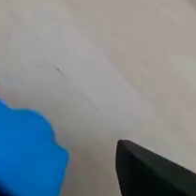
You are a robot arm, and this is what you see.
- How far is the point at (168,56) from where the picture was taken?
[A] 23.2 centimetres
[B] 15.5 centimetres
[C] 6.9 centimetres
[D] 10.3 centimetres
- [B] 15.5 centimetres
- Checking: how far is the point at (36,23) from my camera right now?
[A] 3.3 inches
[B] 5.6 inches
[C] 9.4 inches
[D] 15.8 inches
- [B] 5.6 inches
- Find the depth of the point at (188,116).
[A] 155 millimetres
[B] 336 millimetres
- [A] 155 millimetres
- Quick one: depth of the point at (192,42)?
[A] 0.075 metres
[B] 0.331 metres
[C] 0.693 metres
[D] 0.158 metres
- [D] 0.158 metres
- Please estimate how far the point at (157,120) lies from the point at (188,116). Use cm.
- 1.5 centimetres.
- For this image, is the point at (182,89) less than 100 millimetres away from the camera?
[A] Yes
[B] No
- [B] No
